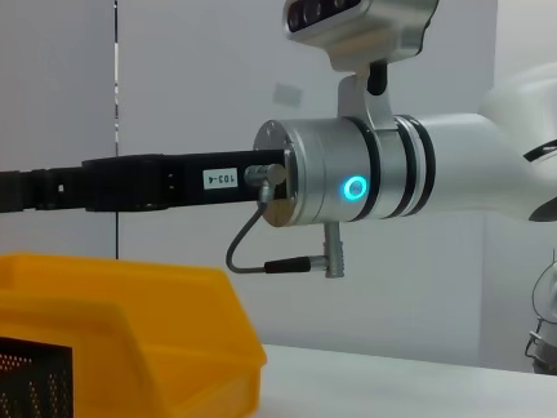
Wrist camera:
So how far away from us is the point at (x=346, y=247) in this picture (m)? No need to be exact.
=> Around 0.83 m
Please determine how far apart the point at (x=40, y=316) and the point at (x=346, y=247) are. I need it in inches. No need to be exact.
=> Around 17 in
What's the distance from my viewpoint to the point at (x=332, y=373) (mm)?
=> Around 731 mm
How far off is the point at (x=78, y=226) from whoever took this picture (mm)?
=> Around 815 mm
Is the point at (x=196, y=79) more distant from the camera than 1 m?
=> No
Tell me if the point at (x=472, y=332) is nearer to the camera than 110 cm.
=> Yes
